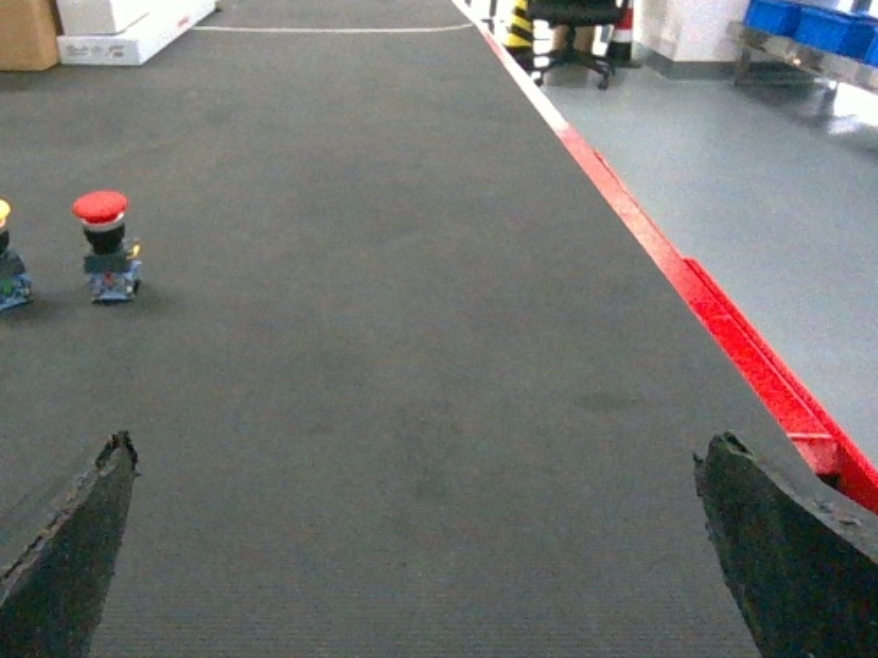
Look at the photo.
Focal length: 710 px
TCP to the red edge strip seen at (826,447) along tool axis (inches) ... 9.6
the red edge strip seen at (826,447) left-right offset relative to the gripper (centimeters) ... 27.1 right
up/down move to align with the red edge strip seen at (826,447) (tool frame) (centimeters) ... 21.8 down
